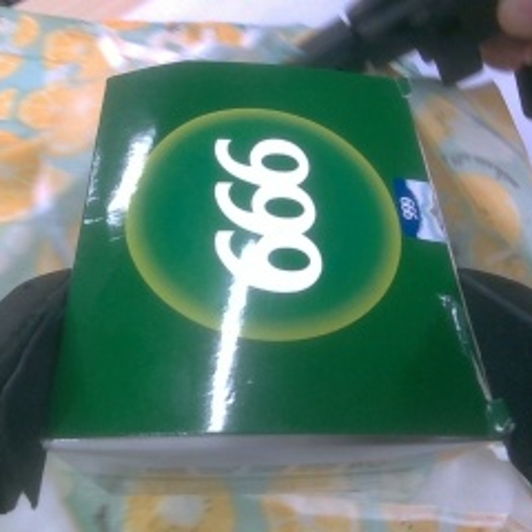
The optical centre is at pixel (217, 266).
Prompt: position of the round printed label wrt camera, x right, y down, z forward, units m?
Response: (0.008, -0.007, 0.082)

